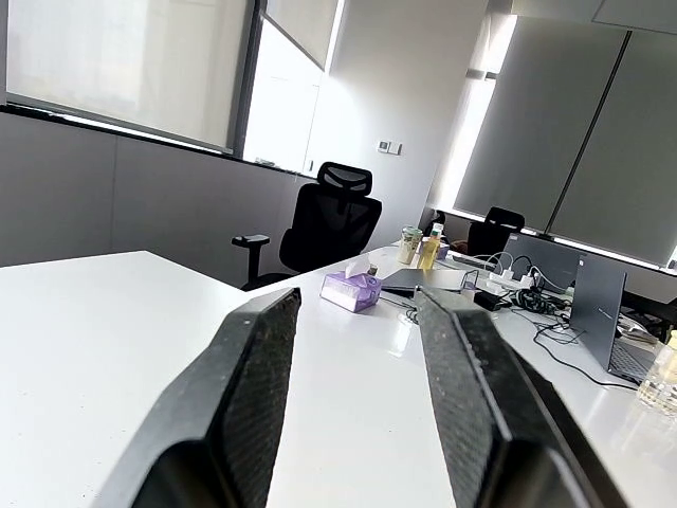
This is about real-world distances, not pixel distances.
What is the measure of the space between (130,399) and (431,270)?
94.6 cm

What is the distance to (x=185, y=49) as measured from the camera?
1.393 meters

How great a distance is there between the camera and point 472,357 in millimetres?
62

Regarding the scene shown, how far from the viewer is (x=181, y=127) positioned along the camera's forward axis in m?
1.510

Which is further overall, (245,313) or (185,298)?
(185,298)

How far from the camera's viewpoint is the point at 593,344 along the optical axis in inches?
32.47

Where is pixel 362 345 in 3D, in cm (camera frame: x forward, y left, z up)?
(56.6, -2.1, -12.5)

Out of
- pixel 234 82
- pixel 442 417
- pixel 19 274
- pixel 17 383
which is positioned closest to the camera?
pixel 442 417

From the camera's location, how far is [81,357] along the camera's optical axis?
365 mm

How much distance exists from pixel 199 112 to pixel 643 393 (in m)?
1.913

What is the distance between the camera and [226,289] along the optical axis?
63.1cm

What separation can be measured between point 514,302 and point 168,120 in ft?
5.312

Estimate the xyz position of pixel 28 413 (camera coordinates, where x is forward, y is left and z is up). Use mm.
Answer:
(282, 287, -123)

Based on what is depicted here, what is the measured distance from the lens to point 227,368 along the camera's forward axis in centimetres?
6.1

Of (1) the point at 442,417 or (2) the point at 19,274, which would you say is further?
(2) the point at 19,274

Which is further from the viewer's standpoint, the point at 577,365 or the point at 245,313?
the point at 577,365

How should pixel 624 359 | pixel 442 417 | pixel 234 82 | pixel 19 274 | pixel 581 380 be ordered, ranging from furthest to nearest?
pixel 234 82
pixel 624 359
pixel 581 380
pixel 19 274
pixel 442 417

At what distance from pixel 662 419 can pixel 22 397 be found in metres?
0.945

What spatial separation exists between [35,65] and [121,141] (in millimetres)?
292

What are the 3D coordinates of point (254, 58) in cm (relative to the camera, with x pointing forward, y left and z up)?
(171.8, 51.2, 115.2)

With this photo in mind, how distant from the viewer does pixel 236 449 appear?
0.057m

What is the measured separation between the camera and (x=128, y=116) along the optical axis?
127.9 cm

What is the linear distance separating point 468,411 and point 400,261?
4.155 feet
